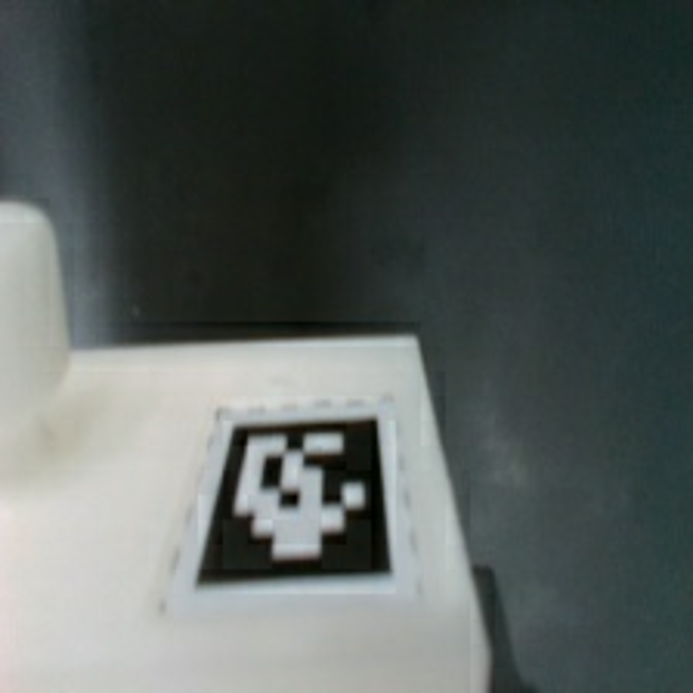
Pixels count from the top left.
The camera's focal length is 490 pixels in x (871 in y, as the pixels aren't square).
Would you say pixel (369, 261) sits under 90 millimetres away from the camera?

No.

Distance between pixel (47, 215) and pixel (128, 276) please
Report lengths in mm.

approx 22 millimetres

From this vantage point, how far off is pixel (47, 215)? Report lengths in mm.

Close to 128 millimetres.

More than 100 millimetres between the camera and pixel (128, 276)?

Yes.

